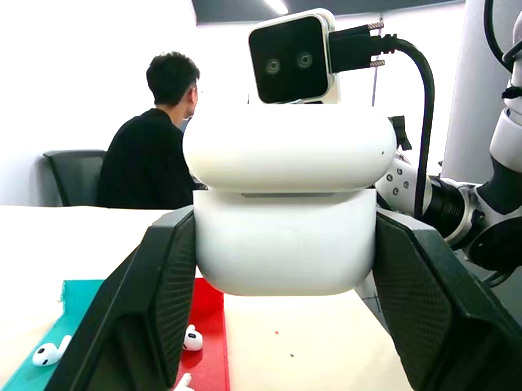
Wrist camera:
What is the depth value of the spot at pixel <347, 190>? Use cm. 8.2 centimetres.
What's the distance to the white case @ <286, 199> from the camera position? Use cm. 8.6 centimetres.
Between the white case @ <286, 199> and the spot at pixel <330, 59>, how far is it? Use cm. 12.1 centimetres.
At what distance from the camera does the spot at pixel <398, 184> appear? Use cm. 25.9 centimetres.
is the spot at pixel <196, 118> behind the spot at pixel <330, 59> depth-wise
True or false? False.
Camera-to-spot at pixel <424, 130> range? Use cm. 19.5 centimetres.
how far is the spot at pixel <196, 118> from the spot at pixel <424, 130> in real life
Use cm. 16.3 centimetres.
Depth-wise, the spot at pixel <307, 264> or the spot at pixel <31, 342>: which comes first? The spot at pixel <307, 264>.
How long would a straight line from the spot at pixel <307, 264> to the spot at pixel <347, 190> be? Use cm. 2.2 centimetres.
